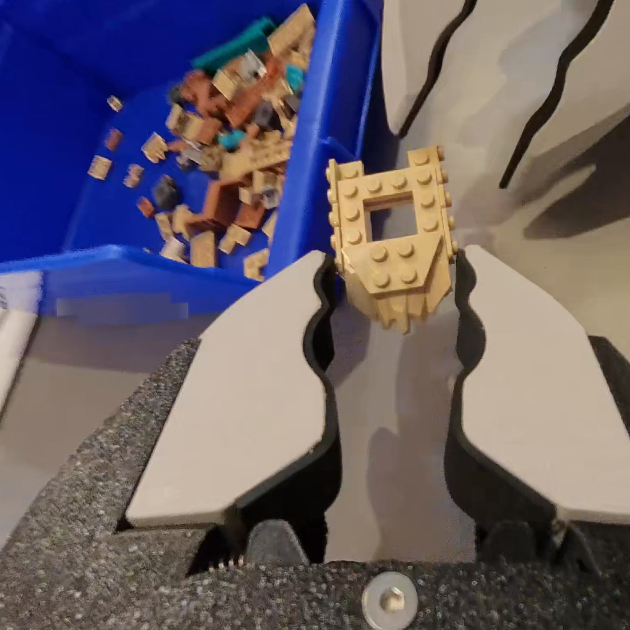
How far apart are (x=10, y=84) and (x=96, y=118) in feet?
0.19

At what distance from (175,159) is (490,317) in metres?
0.29

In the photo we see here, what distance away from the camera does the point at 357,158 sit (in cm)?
18.8

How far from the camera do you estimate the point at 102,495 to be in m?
0.07

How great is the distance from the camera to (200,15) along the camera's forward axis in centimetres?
30.0

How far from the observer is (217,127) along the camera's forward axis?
0.934 ft

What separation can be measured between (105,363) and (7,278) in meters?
0.14

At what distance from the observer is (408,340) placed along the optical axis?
186mm

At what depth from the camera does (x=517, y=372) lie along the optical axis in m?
0.08

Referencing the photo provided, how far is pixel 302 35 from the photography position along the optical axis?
268 mm

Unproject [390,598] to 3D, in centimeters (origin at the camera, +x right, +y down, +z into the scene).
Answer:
(0.9, 3.2, 5.4)

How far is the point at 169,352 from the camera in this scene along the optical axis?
0.916ft

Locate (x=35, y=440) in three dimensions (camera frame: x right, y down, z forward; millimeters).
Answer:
(-172, 78, 339)

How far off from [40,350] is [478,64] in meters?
0.34

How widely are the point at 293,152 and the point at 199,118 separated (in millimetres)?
173

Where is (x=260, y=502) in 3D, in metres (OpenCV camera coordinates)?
(-0.006, 0.026, 0.069)

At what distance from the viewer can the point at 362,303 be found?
141 millimetres
